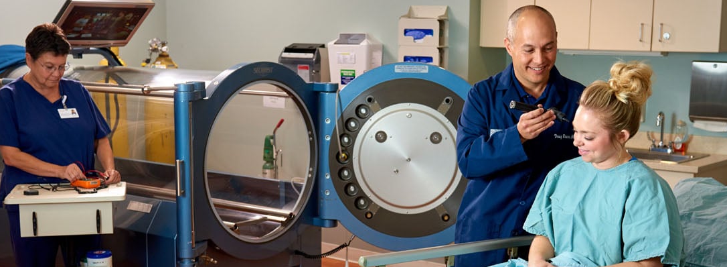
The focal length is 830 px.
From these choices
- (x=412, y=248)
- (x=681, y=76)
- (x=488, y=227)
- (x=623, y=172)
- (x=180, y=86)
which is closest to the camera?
(x=623, y=172)

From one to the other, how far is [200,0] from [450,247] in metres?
4.00

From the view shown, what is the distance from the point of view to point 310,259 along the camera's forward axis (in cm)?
399

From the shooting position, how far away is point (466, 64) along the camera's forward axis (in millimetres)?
4751

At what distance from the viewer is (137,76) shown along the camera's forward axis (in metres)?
3.95

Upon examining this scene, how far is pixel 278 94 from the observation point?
3.61m

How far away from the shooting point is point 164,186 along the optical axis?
3566mm

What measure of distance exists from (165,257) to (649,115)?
9.11ft

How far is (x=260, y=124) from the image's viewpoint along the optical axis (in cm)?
369

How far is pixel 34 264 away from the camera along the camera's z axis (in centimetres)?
339

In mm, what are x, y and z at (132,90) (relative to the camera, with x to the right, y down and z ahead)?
(-970, -181, 3503)

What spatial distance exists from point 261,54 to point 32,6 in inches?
56.8

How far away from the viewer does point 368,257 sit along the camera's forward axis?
2.11 meters

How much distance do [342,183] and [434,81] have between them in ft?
2.06

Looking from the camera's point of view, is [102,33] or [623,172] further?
[102,33]

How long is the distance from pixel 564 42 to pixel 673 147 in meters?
0.81

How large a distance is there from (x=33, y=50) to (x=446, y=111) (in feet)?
5.40

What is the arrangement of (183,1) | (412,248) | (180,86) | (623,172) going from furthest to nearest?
(183,1), (412,248), (180,86), (623,172)

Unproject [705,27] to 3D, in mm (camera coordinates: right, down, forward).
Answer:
(1668, -515, 4056)

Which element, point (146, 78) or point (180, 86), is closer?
point (180, 86)

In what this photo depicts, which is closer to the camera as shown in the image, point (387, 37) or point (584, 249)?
point (584, 249)

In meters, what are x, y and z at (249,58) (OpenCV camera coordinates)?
(-0.77, -0.51, 5.65)

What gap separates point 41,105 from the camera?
3375 millimetres
